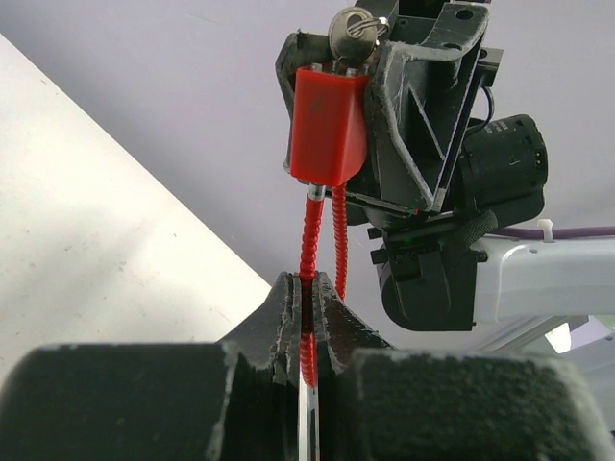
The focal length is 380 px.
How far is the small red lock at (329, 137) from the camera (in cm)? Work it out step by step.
Actual size ~ 3.0 cm
Opposite edges: (326, 185), (334, 74)
Apparent size = sqrt((334 - 326)**2 + (185 - 74)**2) = 111 px
Distance = focal length * actual size / apparent size = 380 * 3.0 / 111 = 10.3 cm
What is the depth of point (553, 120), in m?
0.504
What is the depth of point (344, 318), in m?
0.095
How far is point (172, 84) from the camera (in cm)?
49.5
